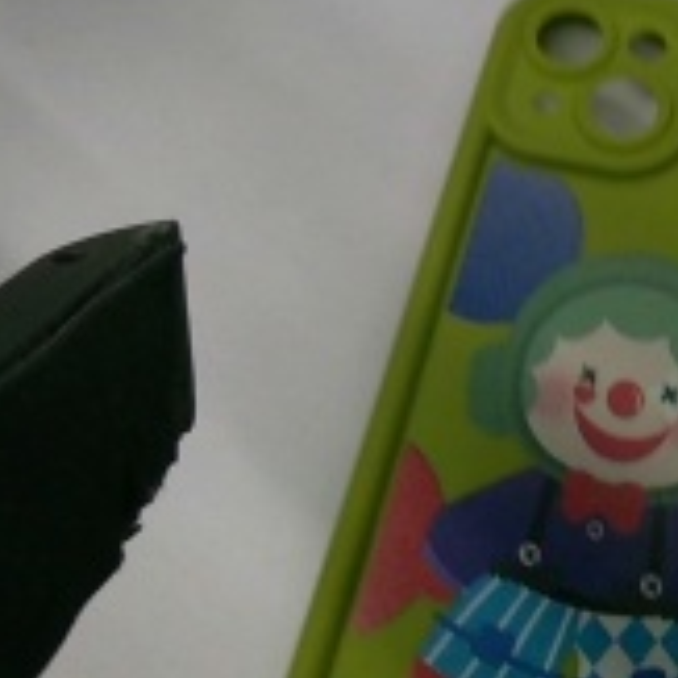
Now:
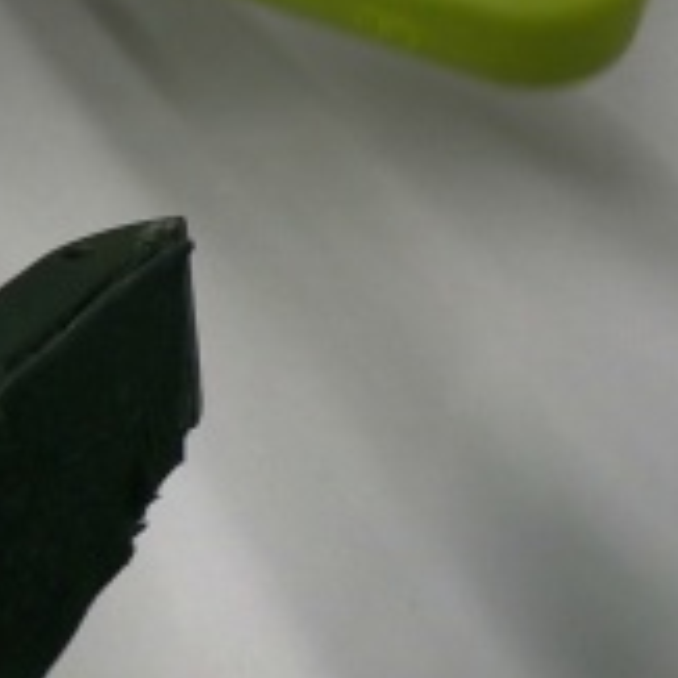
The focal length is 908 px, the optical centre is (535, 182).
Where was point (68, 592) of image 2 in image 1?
on the gripper
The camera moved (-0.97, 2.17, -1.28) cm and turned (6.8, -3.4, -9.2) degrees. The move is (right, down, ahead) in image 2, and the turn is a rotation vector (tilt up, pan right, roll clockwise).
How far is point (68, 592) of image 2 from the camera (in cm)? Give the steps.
Same point in image 1: it moves with the camera, so can't triangulate
Estimated depth ≈ 6.7 cm
